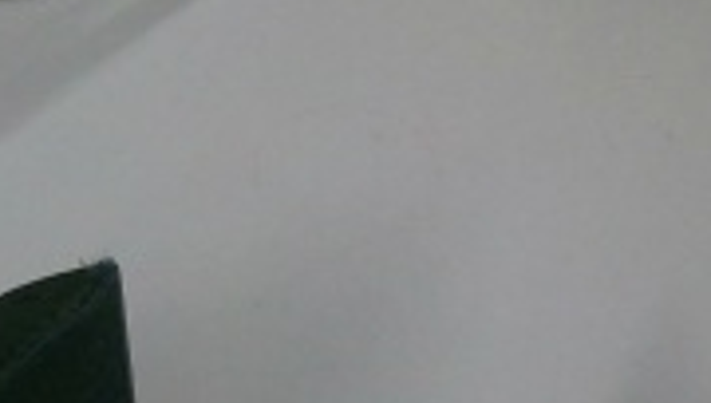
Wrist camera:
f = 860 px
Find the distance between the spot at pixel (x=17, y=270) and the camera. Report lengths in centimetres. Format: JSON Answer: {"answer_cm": 16.5}
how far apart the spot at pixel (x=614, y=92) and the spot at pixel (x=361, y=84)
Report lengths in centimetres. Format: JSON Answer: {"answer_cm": 6.4}
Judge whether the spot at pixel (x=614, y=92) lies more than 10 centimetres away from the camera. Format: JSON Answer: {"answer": true}
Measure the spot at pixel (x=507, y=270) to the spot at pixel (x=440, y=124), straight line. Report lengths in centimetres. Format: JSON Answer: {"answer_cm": 4.3}
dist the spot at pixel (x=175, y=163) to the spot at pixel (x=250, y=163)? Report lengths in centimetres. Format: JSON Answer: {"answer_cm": 1.5}
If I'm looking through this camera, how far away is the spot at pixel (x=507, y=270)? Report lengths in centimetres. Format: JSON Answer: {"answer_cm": 17.3}
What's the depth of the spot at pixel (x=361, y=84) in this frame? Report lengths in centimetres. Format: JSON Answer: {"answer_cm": 20.6}
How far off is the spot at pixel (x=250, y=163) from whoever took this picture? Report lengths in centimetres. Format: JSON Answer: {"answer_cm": 18.7}
